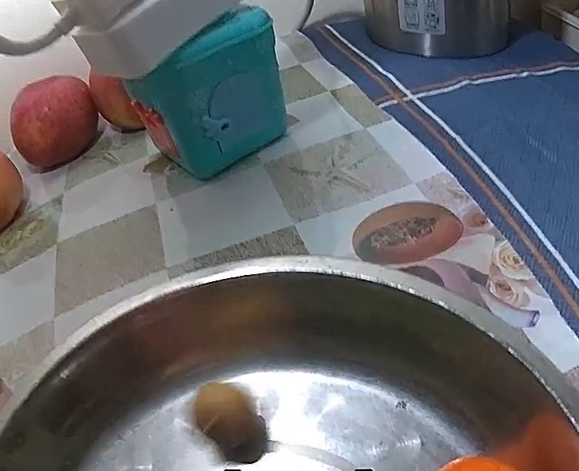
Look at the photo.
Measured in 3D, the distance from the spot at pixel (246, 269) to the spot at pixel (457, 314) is 0.08 m.
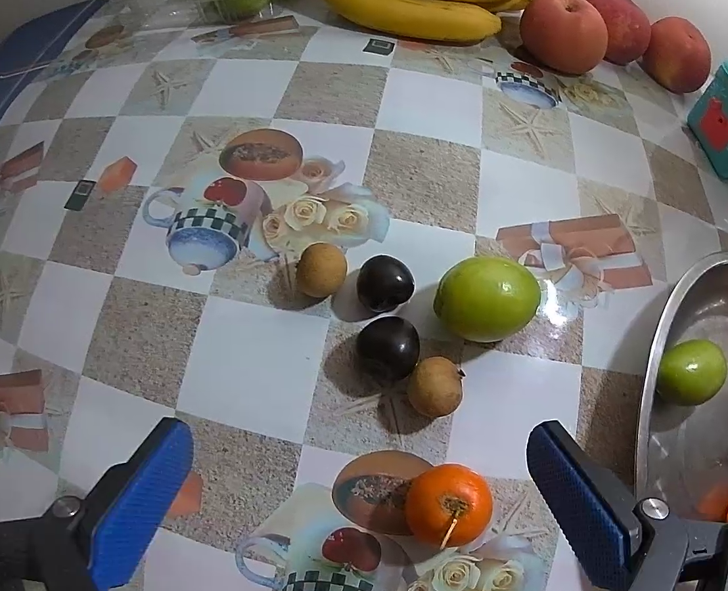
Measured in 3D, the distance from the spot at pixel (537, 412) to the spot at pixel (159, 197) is 0.25 m.
